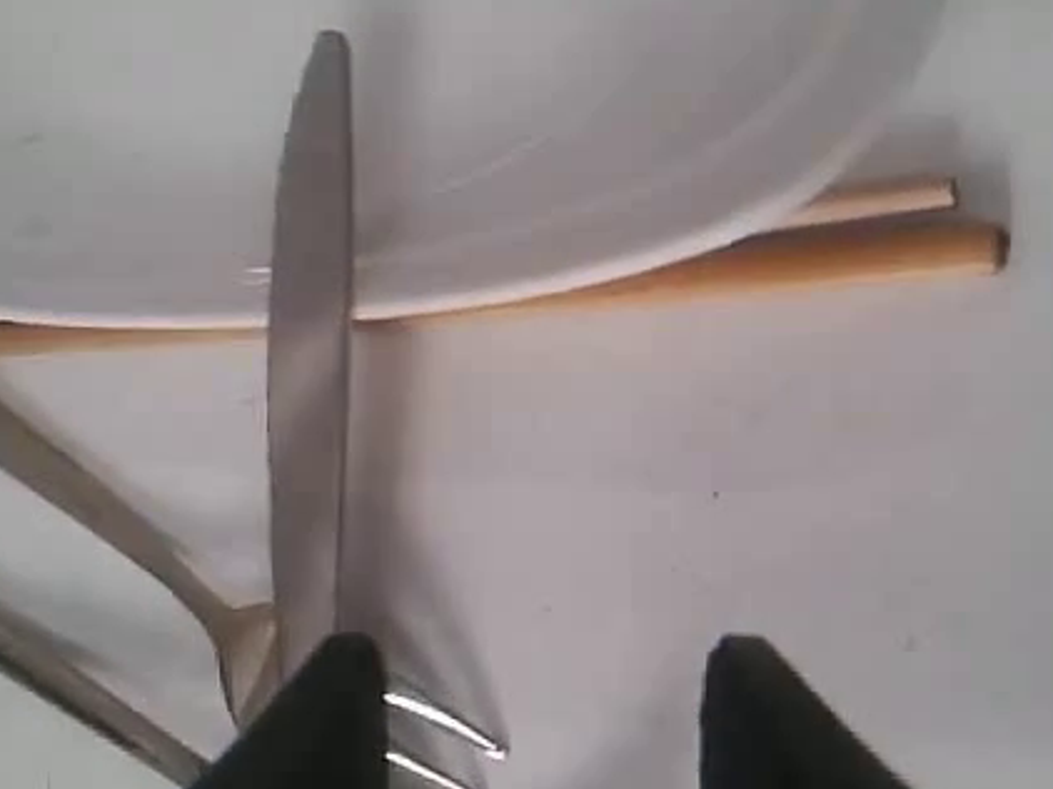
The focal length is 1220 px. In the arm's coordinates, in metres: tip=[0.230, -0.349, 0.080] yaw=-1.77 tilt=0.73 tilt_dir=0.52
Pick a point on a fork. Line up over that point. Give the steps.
Fork: at (430, 762)
Spot straight below the gripper: (760, 687)
Gap right in the image ≈ -0.054 m
Gap up in the image ≈ -0.013 m
Image right, in the arm's axes = (cos(yaw), sin(yaw)) = (cos(-1.77), sin(-1.77)) = (-0.198, -0.980)
Image up, in the arm's axes = (-sin(yaw), cos(yaw)) = (0.980, -0.198)
Move = gap right · image right + gap up · image up = -0.054 · (-0.198, -0.980) + (-0.013) · (0.980, -0.198) = (-0.002, 0.055) m
Goal = tip + move = (0.230, -0.349) + (-0.002, 0.055) = (0.228, -0.294) m
Distance to move = √((-0.002)² + 0.055²) = 0.055 m
Already lined up (within 0.02 m)? 0.055 ≥ 0.02, so no
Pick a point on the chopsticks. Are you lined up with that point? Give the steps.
Chopsticks: at (732, 265)
Spot straight below the gripper: (760, 687)
Gap right in the image ≈ -0.001 m
Gap up in the image ≈ 0.060 m
Image right, in the arm's axes = (cos(yaw), sin(yaw)) = (cos(-1.77), sin(-1.77)) = (-0.198, -0.980)
Image up, in the arm's axes = (-sin(yaw), cos(yaw)) = (0.980, -0.198)
Move = gap right · image right + gap up · image up = -0.001 · (-0.198, -0.980) + 0.060 · (0.980, -0.198) = (0.059, -0.011) m
Goal = tip + move = (0.230, -0.349) + (0.059, -0.011) = (0.289, -0.360) m
Distance to move = √(0.059² + (-0.011)²) = 0.060 m
Lined up (within 0.02 m)? 0.060 ≥ 0.02, so no
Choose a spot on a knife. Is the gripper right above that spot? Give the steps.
Knife: at (310, 353)
Spot straight below the gripper: (760, 687)
Gap right in the image ≈ -0.069 m
Gap up in the image ≈ 0.052 m
Image right, in the arm's axes = (cos(yaw), sin(yaw)) = (cos(-1.77), sin(-1.77)) = (-0.198, -0.980)
Image up, in the arm's axes = (-sin(yaw), cos(yaw)) = (0.980, -0.198)
Move = gap right · image right + gap up · image up = -0.069 · (-0.198, -0.980) + 0.052 · (0.980, -0.198) = (0.065, 0.057) m
Goal = tip + move = (0.230, -0.349) + (0.065, 0.057) = (0.295, -0.292) m
Distance to move = √(0.065² + 0.057²) = 0.086 m
Lined up (within 0.02 m)? 0.086 ≥ 0.02, so no
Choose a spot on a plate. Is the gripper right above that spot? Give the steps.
Plate: at (557, 56)
Spot straight below the gripper: (760, 687)
Gap right in the image ≈ -0.028 m
Gap up in the image ≈ 0.097 m
Image right, in the arm's axes = (cos(yaw), sin(yaw)) = (cos(-1.77), sin(-1.77)) = (-0.198, -0.980)
Image up, in the arm's axes = (-sin(yaw), cos(yaw)) = (0.980, -0.198)
Move = gap right · image right + gap up · image up = -0.028 · (-0.198, -0.980) + 0.097 · (0.980, -0.198) = (0.101, 0.008) m
Goal = tip + move = (0.230, -0.349) + (0.101, 0.008) = (0.331, -0.341) m
Distance to move = √(0.101² + 0.008²) = 0.101 m
Lined up (within 0.02 m)? 0.101 ≥ 0.02, so no
